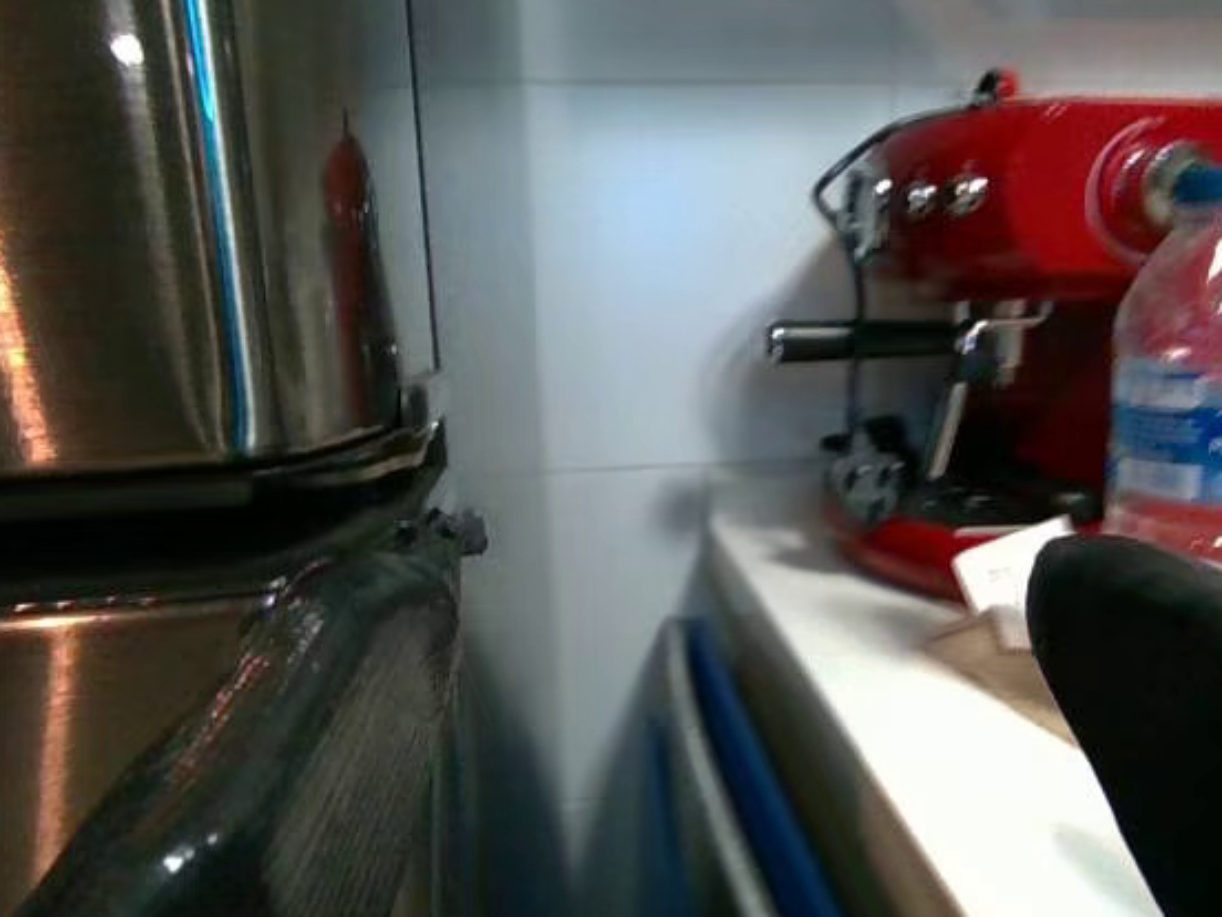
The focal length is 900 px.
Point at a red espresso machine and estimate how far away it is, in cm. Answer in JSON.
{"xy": [1010, 211], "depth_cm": 47.2}
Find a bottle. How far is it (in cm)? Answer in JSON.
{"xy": [1212, 322], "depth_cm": 30.7}
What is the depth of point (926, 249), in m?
0.526
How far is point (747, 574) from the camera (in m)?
0.586
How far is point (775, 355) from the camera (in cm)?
57.2
